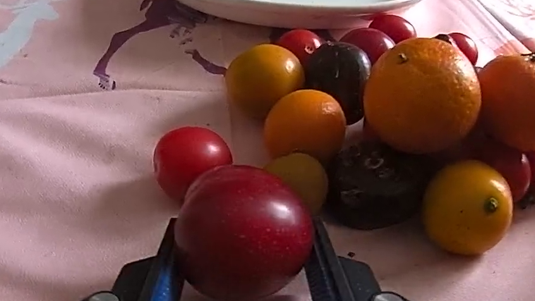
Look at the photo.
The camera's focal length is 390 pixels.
Working rightmost-first in the camera view, which should be grasped before the other, the yellow fruit at pixel (465, 204) or the red fruit at pixel (244, 230)?
1: the red fruit 2: the yellow fruit
2
In a horizontally flipped copy of this photo, which side would the yellow fruit at pixel (465, 204) be on compared with the red fruit at pixel (244, 230), right or left?
1: right 2: left
2
